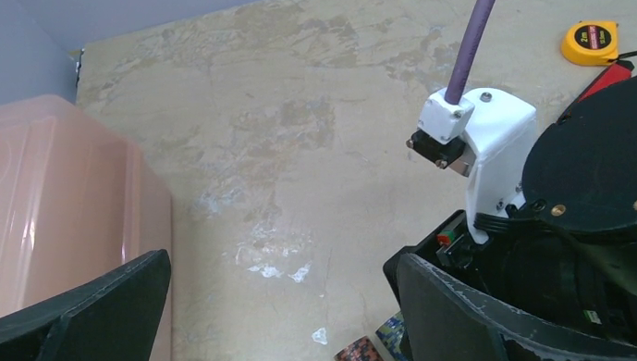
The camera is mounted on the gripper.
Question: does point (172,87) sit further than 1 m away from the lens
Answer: no

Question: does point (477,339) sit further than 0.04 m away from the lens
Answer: yes

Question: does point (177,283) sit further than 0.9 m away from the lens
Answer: no

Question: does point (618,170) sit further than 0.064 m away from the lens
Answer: yes

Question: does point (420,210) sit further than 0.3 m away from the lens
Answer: yes

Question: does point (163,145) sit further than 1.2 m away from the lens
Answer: no

